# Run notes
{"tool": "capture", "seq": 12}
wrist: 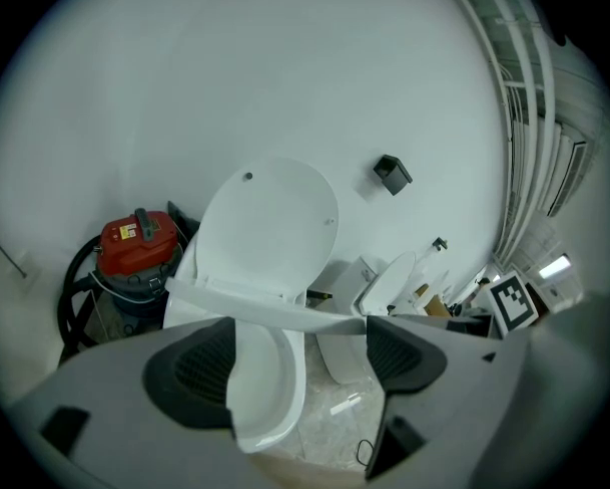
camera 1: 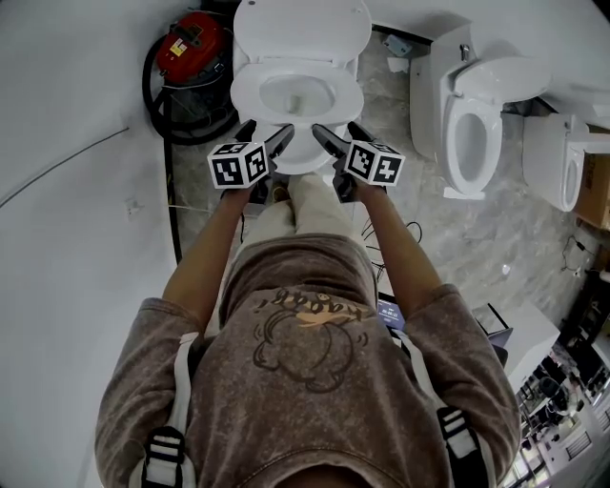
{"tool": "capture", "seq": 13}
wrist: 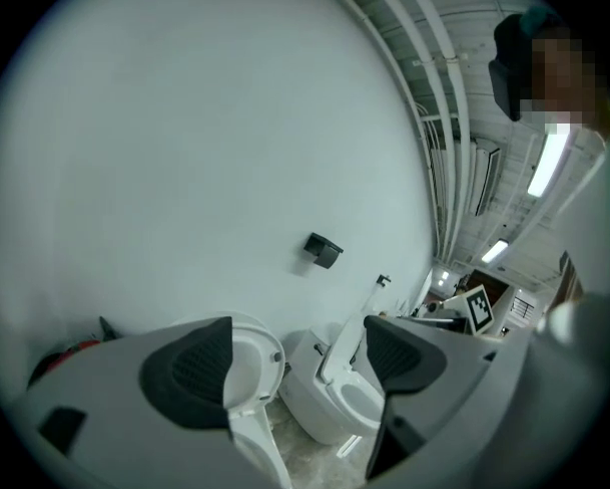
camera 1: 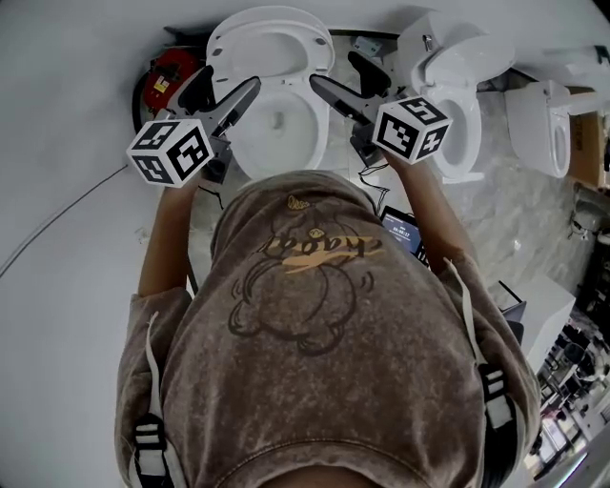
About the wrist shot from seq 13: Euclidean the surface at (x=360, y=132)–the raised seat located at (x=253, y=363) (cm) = 115.6
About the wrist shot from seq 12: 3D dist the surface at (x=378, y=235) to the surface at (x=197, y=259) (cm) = 100.7
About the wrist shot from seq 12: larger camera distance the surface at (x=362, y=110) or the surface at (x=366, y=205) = surface at (x=366, y=205)
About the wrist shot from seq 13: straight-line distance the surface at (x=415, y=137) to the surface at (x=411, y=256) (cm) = 164.6
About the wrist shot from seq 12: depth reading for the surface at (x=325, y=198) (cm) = 39.9
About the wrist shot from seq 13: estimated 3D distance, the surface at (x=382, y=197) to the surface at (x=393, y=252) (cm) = 77.0
